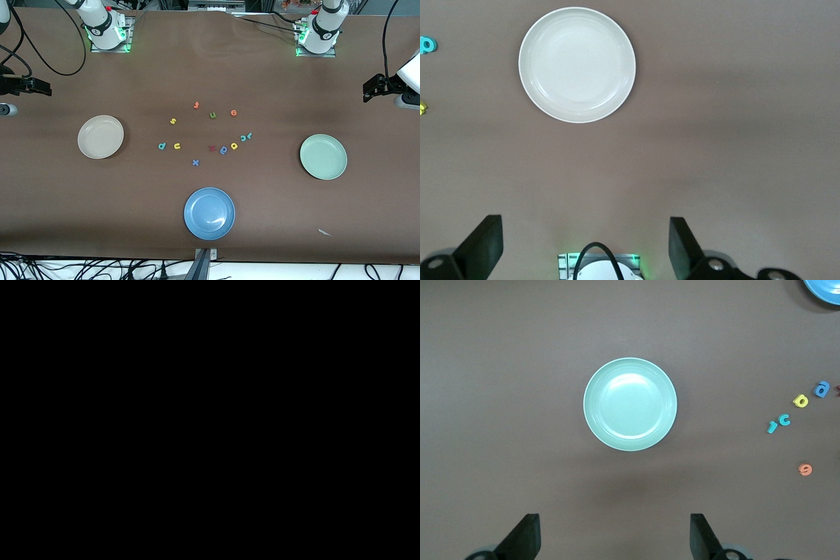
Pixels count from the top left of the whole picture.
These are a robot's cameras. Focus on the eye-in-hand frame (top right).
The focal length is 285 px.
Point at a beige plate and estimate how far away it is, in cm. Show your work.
Position in the image: (577, 64)
Edge pixels: (518, 56), (635, 73)
Apparent size = √((635 - 518)² + (73 - 56)²) = 118 px
Real size ≈ 20.1 cm
Distance = focal length × real size / apparent size = 285 × 20.1 / 118 = 48.5 cm
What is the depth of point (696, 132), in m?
0.552
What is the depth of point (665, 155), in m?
0.570
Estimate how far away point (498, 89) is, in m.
0.519
